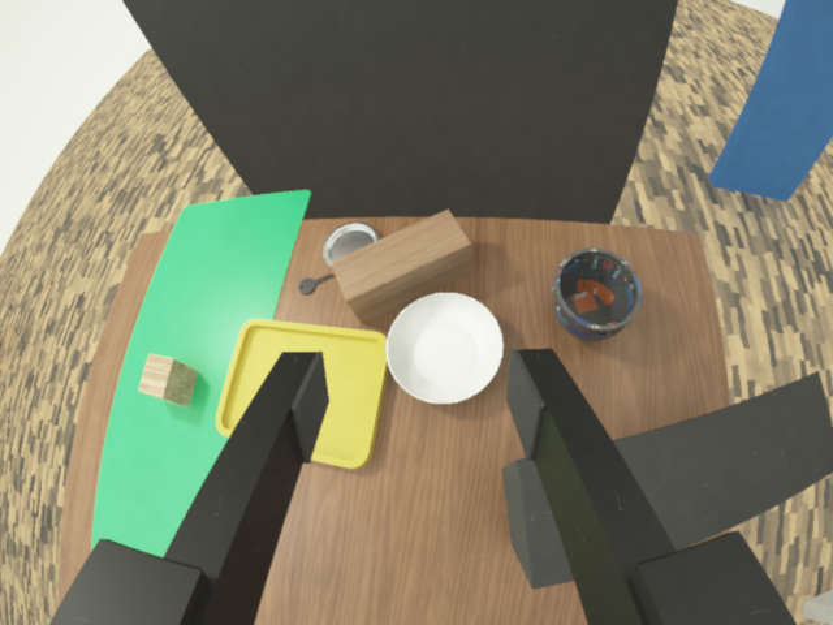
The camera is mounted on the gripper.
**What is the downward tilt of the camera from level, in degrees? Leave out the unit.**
63

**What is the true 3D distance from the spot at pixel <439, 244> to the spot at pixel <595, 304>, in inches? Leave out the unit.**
7

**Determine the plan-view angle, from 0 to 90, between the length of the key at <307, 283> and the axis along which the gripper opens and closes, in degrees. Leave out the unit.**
28

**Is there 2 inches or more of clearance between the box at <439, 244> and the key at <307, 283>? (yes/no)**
no

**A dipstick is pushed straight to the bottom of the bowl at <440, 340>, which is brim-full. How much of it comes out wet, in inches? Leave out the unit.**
1

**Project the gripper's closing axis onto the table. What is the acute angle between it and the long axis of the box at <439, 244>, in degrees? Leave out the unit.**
23

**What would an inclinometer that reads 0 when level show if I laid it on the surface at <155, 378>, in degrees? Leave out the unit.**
0

